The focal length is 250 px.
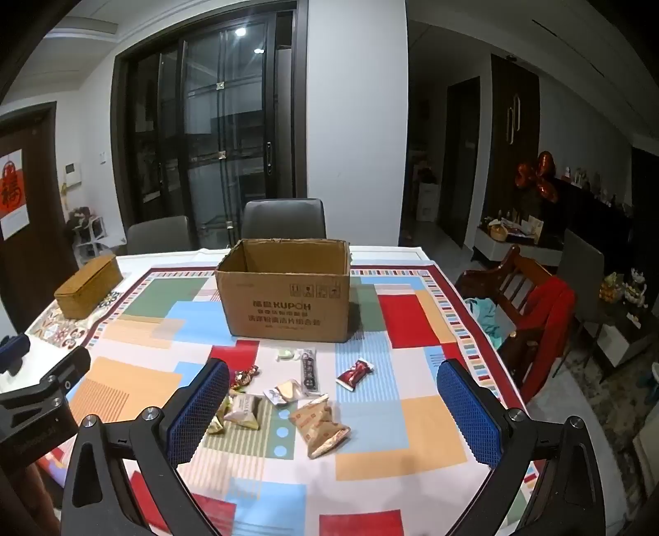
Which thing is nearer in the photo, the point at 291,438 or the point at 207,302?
the point at 291,438

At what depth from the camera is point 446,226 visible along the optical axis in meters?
3.253

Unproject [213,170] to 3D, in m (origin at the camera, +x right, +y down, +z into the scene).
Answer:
(-0.834, -0.787, 1.499)

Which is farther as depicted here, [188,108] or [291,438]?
[188,108]

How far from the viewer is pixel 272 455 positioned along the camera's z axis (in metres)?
0.284

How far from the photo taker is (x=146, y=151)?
5.188 ft

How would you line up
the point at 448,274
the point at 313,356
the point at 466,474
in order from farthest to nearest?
the point at 448,274 → the point at 313,356 → the point at 466,474

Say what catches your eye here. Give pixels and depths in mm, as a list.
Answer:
- open brown cardboard box (284, 300): 426 mm
- colourful patchwork tablecloth (412, 449): 289 mm

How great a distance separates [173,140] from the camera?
138.1 centimetres

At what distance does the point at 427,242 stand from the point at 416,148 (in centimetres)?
164.2

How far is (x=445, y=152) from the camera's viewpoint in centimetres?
293.0

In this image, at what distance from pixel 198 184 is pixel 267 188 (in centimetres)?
54.7

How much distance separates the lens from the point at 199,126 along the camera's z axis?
132.3 centimetres

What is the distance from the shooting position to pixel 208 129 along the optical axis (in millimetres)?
1341

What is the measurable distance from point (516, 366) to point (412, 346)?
0.421 meters

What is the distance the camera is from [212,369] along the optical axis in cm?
8.9

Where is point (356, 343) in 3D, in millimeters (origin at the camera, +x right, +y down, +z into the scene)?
(43, 113, 477)

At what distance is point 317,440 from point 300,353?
0.186 m
